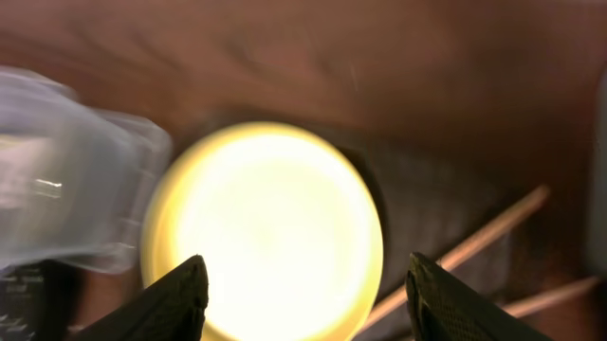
Where in the image can you see a yellow plate?
Answer: (x=266, y=227)
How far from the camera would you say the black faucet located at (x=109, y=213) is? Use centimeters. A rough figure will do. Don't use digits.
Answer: no black faucet in view
